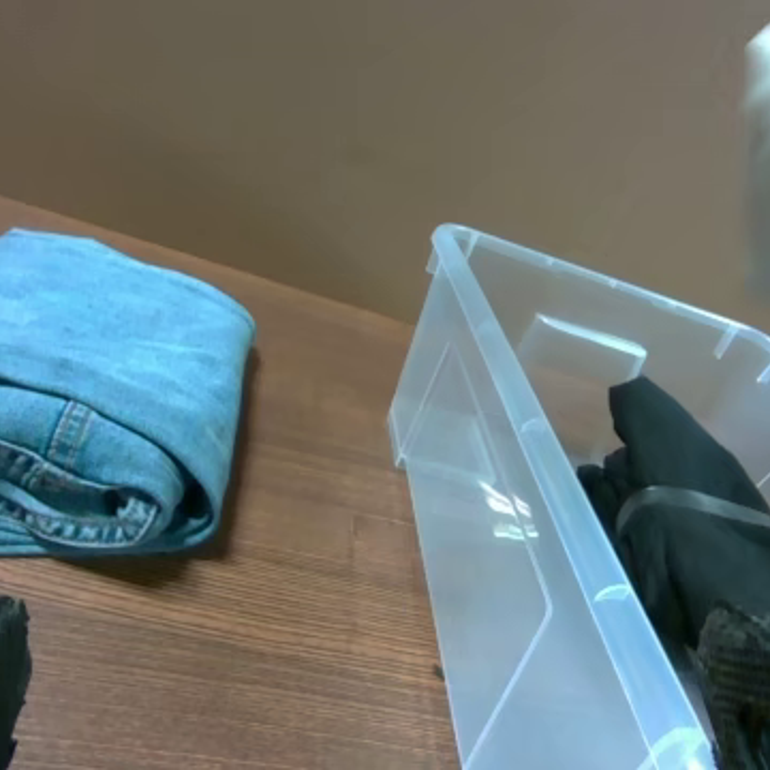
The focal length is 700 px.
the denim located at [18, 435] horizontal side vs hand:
Left.
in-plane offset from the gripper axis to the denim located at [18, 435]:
Left 0.144 m and down 0.070 m.
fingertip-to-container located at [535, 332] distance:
0.406 m.
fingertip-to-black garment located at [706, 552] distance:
0.250 m.
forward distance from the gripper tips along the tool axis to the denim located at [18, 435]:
0.173 m.
